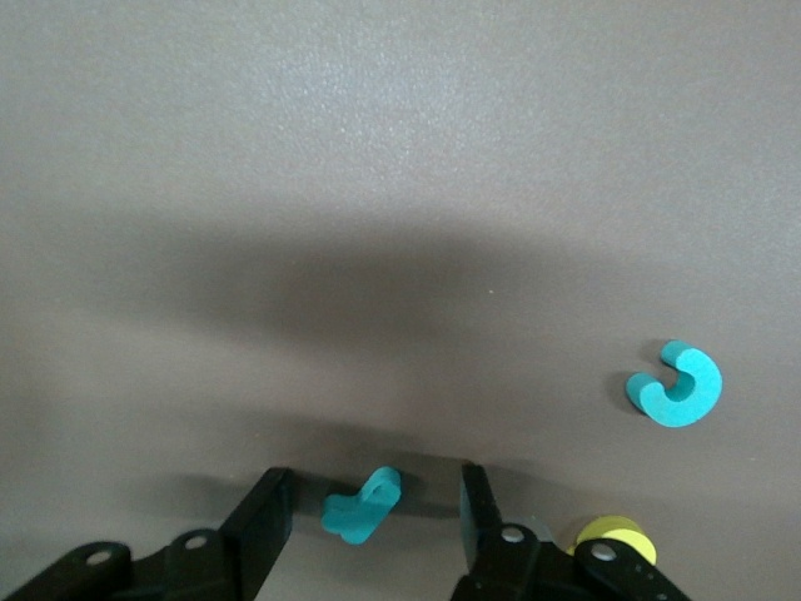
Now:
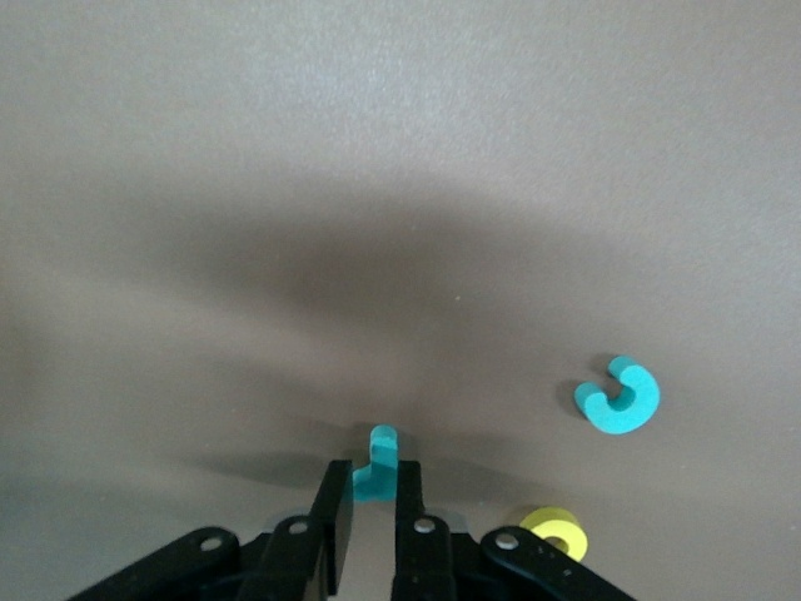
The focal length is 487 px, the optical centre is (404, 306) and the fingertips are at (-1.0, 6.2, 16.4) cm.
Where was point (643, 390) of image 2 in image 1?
[703, 375]
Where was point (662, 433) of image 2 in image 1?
[727, 423]
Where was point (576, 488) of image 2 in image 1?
[637, 492]
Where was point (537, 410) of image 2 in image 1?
[585, 407]
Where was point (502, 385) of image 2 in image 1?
[545, 383]
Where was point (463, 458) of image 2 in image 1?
[508, 468]
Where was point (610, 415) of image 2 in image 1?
[668, 406]
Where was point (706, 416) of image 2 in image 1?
[775, 400]
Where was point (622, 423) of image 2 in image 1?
[683, 415]
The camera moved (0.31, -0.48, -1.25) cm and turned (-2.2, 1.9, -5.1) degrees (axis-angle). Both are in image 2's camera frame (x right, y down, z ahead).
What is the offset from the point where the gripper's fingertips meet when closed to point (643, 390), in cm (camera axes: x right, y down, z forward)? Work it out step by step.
Match in image 1: (703, 375)
Lens distortion: small
Corrected for the turn = (703, 375) rotated by (2.2, -1.9, 5.1) degrees = (673, 380)
Shift in x = 673 − 643 = 30 px
Pixels from centre = 673 − 404 = 269 px
Depth = (focal length × move right − pixels from centre × move ahead) / shift = (487 × 0.31 − 269 × (-1.25)) / 30 = (150.97 − (-336.25)) / 30 = 487.22 / 30 = 16.2 cm
Right of the camera = (x − centre x) × depth / focal length = (643 − 404) × 16.2 / 487 = 8.0 cm
Down from the camera = (y − centre y) × depth / focal length = (390 − 306) × 16.2 / 487 = 2.8 cm
From the fingertips = (right, down, depth) − fingertips = (8.0, 2.8, 16.2) − (-1.0, 6.2, 16.4) = (9.0, -3.4, -0.2) cm
Between the fingers? no
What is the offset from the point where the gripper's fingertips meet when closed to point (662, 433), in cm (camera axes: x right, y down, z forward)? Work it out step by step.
Match in image 1: (727, 423)
Lens distortion: small
Corrected for the turn = (727, 423) rotated by (2.2, -1.9, 5.1) degrees = (691, 428)
Shift in x = 691 − 662 = 29 px
Pixels from centre = 691 − 404 = 287 px
Depth = (focal length × move right − pixels from centre × move ahead) / shift = (487 × 0.31 − 287 × (-1.25)) / 29 = (150.97 − (-358.75)) / 29 = 509.72 / 29 = 17.6 cm
Right of the camera = (x − centre x) × depth / focal length = (662 − 404) × 17.6 / 487 = 9.3 cm
Down from the camera = (y − centre y) × depth / focal length = (433 − 306) × 17.6 / 487 = 4.6 cm
From the fingertips = (right, down, depth) − fingertips = (9.3, 4.6, 17.6) − (-1.0, 6.2, 16.4) = (10.3, -1.6, 1.2) cm
Between the fingers? no
